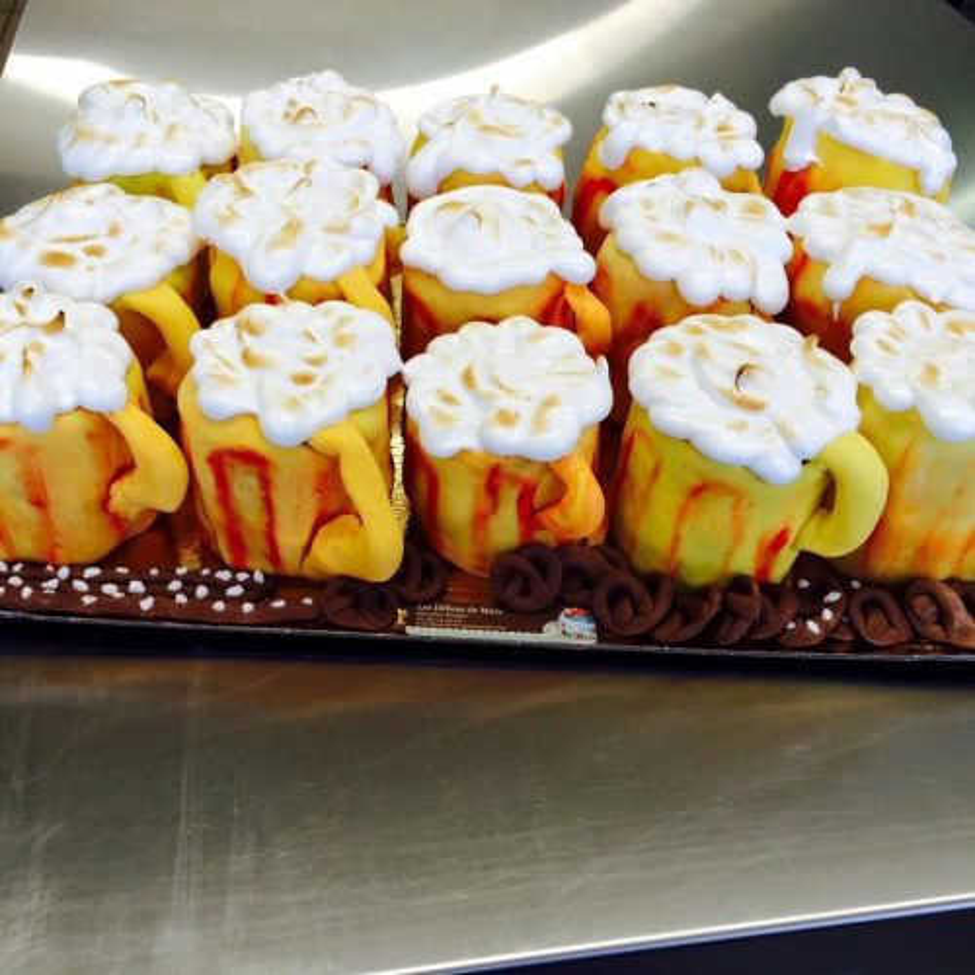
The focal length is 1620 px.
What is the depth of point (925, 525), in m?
0.725
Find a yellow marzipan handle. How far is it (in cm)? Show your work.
Position in the image: (369, 519)
Edges: (348, 422), (361, 578)
Apparent size = sqrt((361 - 348)^2 + (578 - 422)^2) = 157 px
Physical size: about 6.8 cm
Distance = focal length * physical size / apparent size = 1620 * 6.8 / 157 = 70.2 cm
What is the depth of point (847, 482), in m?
0.686
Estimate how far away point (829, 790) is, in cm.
70.2
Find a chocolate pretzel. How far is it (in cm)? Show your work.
Position in the image: (814, 603)
Edges: (802, 648), (823, 562)
Apparent size = sqrt((823 - 802)^2 + (648 - 562)^2) = 89 px
Physical size: about 4.0 cm
Distance = focal length * physical size / apparent size = 1620 * 4.0 / 89 = 72.8 cm
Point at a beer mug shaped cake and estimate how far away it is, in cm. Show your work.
Position in the image: (295, 439)
Edges: (277, 307), (312, 578)
Apparent size = sqrt((312 - 277)^2 + (578 - 307)^2) = 273 px
Physical size: about 11.8 cm
Distance = focal length * physical size / apparent size = 1620 * 11.8 / 273 = 70.0 cm
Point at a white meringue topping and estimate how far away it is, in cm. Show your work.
Position in the image: (745, 392)
Edges: (630, 361), (858, 422)
Apparent size = sqrt((858 - 630)^2 + (422 - 361)^2) = 236 px
Physical size: about 10.1 cm
Distance = focal length * physical size / apparent size = 1620 * 10.1 / 236 = 69.3 cm
